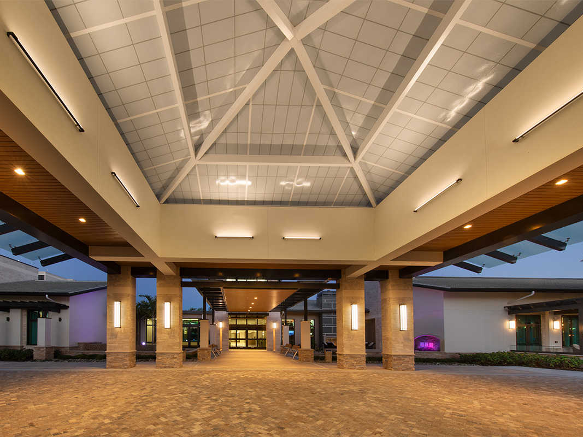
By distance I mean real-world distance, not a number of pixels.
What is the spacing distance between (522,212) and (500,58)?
4.23 m

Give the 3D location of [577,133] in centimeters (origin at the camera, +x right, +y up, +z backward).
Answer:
(415, 124, -636)

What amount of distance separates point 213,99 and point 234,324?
125ft

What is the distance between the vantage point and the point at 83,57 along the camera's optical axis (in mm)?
7429

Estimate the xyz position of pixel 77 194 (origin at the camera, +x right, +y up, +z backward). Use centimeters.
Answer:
(-420, 47, -830)

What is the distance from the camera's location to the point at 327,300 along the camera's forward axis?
45.4m

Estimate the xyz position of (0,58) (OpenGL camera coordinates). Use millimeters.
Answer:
(-3211, 1762, -4643)

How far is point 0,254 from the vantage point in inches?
1373

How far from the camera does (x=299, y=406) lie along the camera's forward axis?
33.9 ft

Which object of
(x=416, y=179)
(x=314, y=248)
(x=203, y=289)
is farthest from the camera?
(x=203, y=289)

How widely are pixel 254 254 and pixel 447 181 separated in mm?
7729

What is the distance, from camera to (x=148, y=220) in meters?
13.5

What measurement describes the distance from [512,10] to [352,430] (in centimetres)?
791

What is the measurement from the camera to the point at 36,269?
3988 cm

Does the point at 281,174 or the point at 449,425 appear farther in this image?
the point at 281,174

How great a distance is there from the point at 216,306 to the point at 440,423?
105ft

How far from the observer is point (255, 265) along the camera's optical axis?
1909 cm

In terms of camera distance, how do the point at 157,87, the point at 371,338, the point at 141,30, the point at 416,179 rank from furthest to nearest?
1. the point at 371,338
2. the point at 416,179
3. the point at 157,87
4. the point at 141,30

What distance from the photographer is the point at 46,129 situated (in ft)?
19.1

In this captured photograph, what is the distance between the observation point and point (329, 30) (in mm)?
8790

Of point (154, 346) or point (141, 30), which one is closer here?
point (141, 30)

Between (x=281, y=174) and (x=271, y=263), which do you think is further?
(x=271, y=263)

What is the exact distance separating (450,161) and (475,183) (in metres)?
1.29
